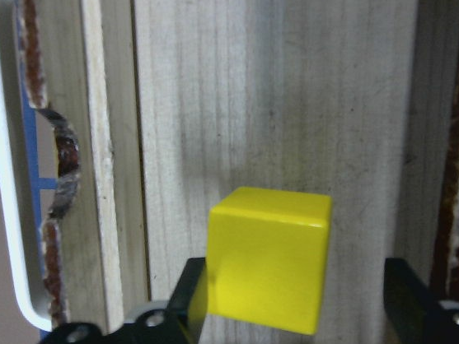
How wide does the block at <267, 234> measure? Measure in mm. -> 50 mm
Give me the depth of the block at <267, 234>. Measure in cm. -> 15.9 cm
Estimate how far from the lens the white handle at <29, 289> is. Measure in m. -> 0.183 m
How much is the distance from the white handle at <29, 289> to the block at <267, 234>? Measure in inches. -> 4.7 in
